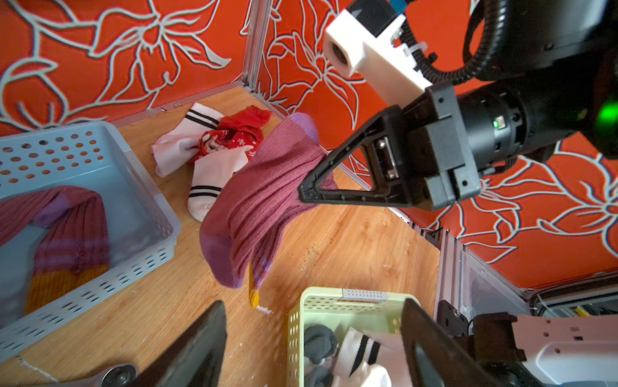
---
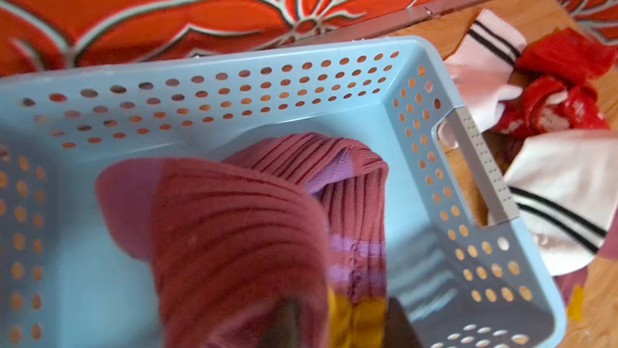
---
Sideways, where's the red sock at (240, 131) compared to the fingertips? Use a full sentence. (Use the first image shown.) Lining my fingers up with the red sock at (240, 131) takes a sideways move of 156 millimeters left.
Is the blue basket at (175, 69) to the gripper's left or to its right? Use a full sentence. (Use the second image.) To bring the tool in line with the blue basket at (175, 69), nudge it left.
